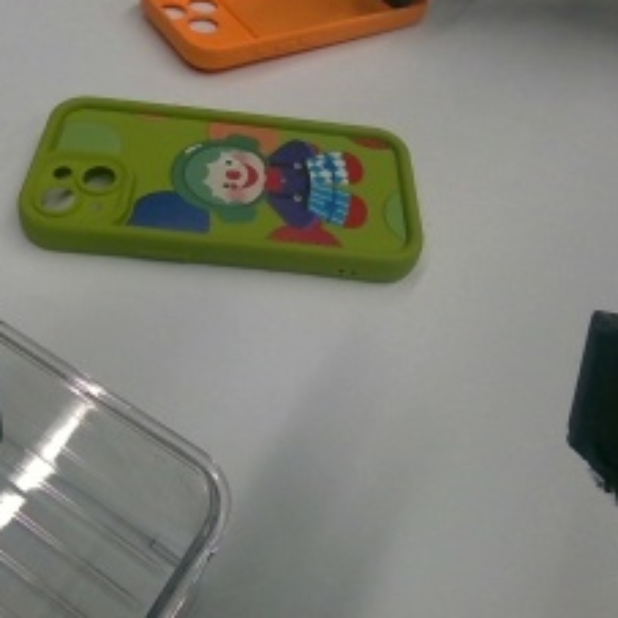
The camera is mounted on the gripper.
The physical length of the green case comes to roughly 15.0cm.
The estimated depth of the green case from the camera is 22.9cm.
